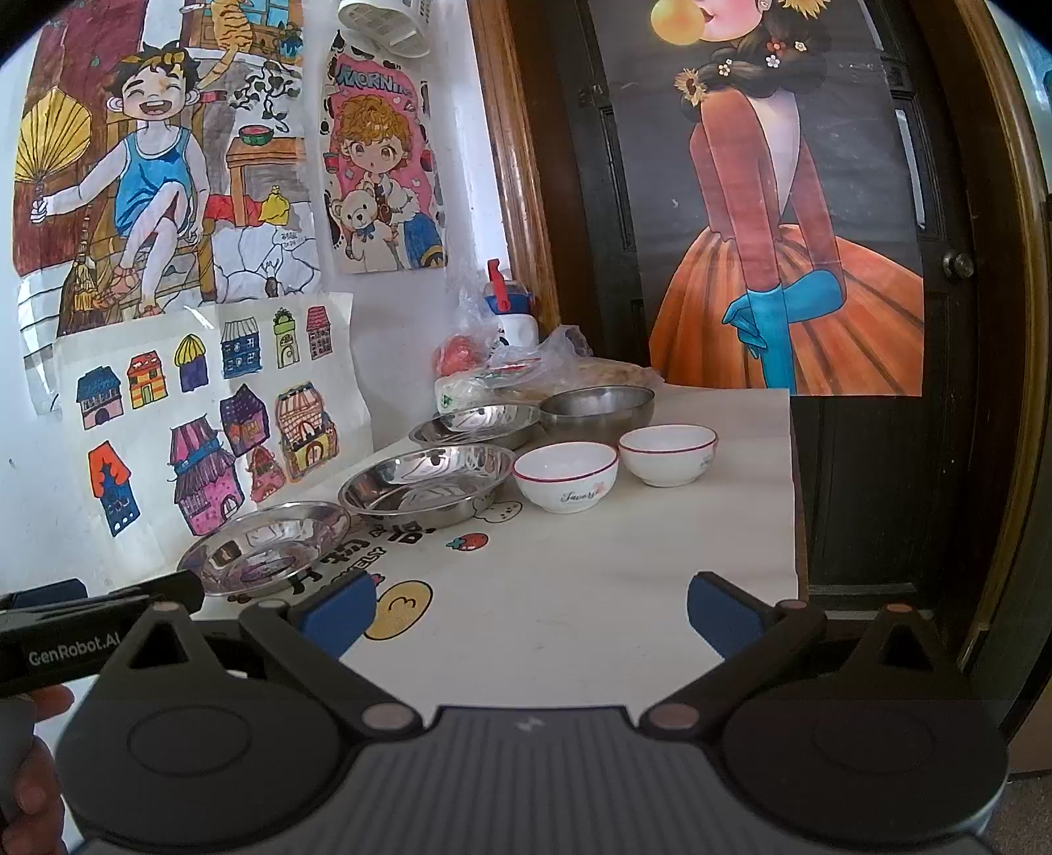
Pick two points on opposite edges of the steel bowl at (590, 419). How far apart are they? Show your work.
Physical span ≈ 11.8 cm
Opposite edges: (540, 415), (652, 415)
Span in pixels = 652 − 540 = 112 px
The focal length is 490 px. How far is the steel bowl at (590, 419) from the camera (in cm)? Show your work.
Depth = focal length × physical span ÷ span in pixels = 490 × 11.8 ÷ 112 = 51.6 cm
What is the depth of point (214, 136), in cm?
36.7
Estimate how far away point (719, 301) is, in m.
0.91
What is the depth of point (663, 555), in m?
0.32
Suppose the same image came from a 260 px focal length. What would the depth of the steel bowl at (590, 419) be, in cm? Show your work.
Depth = focal length × physical span ÷ span in pixels = 260 × 11.8 ÷ 112 = 27.4 cm
